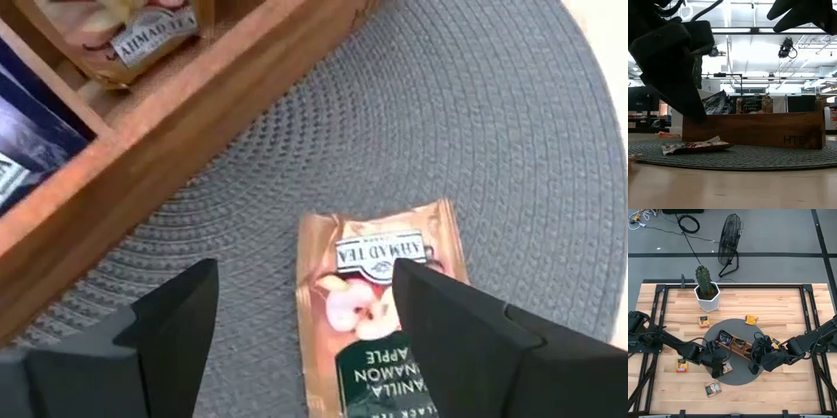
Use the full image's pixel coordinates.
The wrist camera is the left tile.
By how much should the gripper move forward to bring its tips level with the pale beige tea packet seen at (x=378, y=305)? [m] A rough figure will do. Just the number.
0.02
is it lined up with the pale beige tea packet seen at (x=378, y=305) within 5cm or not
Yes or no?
yes
